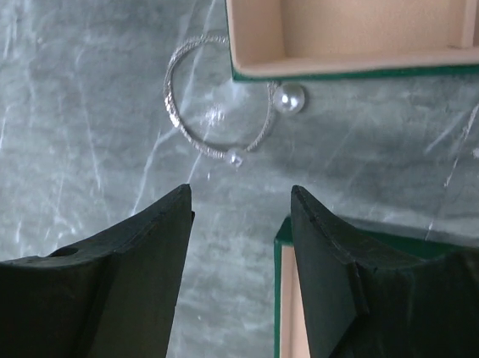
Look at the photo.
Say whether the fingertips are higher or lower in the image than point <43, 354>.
higher
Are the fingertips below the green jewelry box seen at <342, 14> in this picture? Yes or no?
yes
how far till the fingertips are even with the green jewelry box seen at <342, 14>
62 millimetres
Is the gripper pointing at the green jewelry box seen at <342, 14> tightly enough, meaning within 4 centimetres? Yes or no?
no
